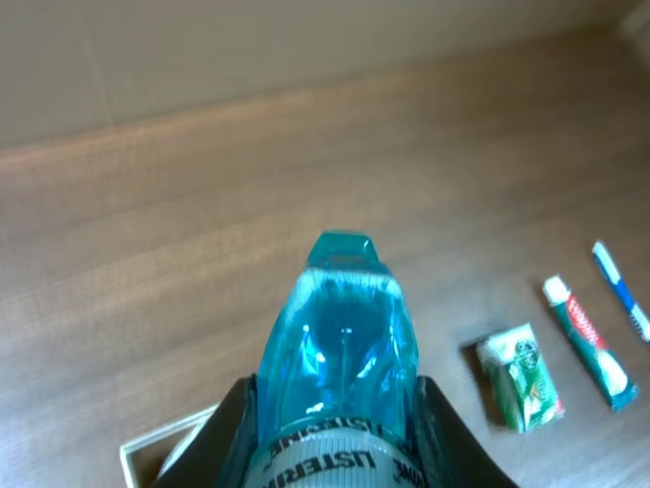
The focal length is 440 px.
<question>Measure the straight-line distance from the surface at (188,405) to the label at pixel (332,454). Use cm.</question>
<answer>approx. 32.7 cm</answer>
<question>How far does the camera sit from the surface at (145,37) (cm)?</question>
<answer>approx. 36.0 cm</answer>
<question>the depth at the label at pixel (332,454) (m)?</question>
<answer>approx. 0.073 m</answer>
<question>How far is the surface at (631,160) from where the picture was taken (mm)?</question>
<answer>approx. 575 mm</answer>
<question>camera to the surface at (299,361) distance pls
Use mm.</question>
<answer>approx. 87 mm</answer>
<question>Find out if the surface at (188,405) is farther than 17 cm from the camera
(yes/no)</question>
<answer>yes</answer>
